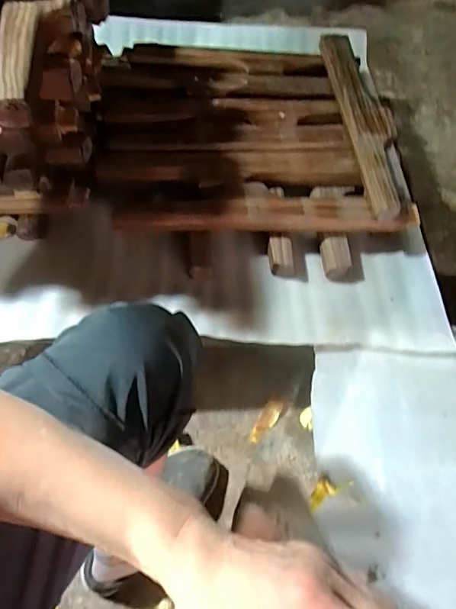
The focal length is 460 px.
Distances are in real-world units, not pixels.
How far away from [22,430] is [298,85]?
38.33 inches

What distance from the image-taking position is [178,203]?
0.807m

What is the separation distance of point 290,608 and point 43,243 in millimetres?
766

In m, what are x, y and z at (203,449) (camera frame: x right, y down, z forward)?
(-0.042, 0.255, 0.817)

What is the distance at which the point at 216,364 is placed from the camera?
89.4cm

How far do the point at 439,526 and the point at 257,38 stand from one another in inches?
42.34

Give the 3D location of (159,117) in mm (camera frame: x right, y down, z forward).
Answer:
(-144, -394, 974)

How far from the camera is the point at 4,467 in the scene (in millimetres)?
302

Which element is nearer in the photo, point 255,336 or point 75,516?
point 75,516

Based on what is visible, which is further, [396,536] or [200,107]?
[200,107]

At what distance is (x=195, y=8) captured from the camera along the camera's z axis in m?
1.478

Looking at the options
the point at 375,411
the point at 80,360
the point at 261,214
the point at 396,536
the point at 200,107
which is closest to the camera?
the point at 80,360

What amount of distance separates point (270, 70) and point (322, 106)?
15.1 cm

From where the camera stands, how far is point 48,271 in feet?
2.820

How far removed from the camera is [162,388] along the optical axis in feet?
1.301

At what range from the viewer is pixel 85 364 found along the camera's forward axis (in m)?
0.383

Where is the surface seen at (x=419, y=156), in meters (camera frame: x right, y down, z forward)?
(0.547, -0.423, 1.317)

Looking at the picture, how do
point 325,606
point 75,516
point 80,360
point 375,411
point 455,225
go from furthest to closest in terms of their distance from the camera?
point 455,225
point 375,411
point 80,360
point 75,516
point 325,606

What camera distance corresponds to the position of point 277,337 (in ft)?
2.457

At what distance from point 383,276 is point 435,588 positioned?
1.602 feet

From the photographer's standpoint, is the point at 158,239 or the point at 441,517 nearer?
the point at 441,517

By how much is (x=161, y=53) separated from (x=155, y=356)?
0.959m

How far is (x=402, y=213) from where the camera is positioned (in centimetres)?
83.2
